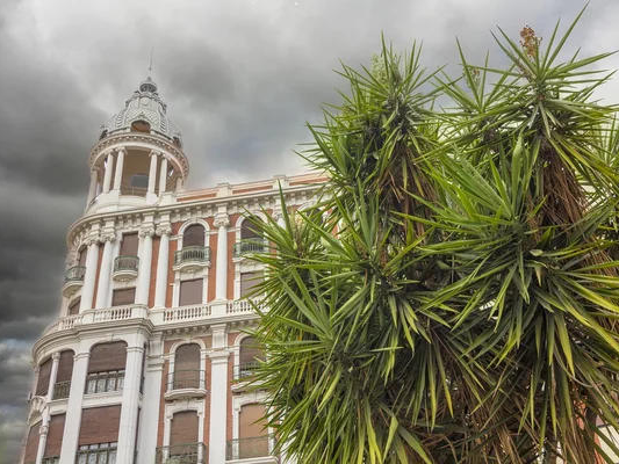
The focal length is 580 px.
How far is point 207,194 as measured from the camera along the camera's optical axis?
28.9 m

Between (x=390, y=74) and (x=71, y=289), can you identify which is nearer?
(x=390, y=74)

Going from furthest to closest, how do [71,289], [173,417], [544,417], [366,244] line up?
[71,289]
[173,417]
[366,244]
[544,417]

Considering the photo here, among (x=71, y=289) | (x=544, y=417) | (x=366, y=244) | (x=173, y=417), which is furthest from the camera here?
(x=71, y=289)

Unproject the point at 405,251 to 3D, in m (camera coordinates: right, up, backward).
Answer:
(1.39, -0.28, -8.35)

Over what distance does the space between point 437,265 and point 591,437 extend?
10.5 feet

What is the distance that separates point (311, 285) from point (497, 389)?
12.5 ft

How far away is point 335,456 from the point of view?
885cm

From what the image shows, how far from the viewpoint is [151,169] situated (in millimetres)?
29938

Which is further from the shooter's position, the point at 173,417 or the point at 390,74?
the point at 173,417

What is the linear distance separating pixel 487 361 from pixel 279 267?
12.8 ft

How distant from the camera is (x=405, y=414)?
865 cm

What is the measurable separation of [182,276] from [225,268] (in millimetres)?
2007

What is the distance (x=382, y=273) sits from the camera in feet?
28.4

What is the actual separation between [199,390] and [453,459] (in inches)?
607

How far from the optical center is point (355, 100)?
10059 mm

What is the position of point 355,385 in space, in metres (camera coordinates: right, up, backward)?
(0.71, -2.34, -8.84)

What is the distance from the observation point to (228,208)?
91.5ft

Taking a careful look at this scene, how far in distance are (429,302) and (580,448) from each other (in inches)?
106

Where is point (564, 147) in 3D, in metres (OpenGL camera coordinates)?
(3.58, 1.18, -8.09)

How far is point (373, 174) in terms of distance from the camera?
9.62 meters

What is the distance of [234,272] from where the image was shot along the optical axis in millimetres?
26257
